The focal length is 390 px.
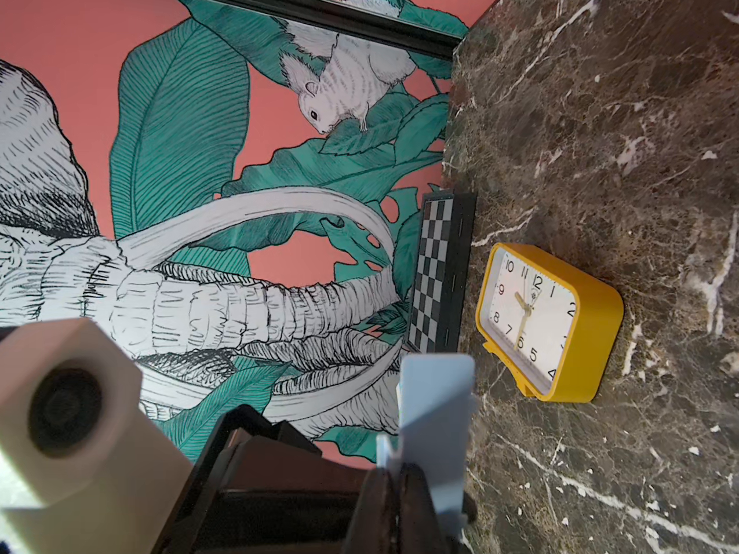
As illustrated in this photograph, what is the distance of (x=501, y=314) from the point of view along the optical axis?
41.0 centimetres

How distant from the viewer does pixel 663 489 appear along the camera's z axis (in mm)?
257

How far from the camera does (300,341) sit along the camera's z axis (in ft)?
2.288

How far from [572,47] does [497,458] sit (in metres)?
0.418

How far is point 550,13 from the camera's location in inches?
15.96

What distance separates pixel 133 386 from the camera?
0.116 meters

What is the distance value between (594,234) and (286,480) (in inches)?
12.34

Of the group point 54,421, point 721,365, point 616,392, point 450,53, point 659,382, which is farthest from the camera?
point 450,53

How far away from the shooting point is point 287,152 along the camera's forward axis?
0.671 meters

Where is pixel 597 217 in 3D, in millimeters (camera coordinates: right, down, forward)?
(199, -49, 326)

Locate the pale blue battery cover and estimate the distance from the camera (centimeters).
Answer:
(435, 396), 9.0 centimeters

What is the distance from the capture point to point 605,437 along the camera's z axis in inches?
12.00

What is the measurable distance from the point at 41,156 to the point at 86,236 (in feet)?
0.405

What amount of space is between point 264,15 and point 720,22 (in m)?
0.637

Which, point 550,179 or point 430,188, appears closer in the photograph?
point 550,179

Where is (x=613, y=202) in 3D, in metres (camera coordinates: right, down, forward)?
(0.203, -0.058, 0.309)

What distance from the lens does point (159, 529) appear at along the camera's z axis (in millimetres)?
132

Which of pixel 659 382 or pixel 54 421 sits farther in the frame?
pixel 659 382
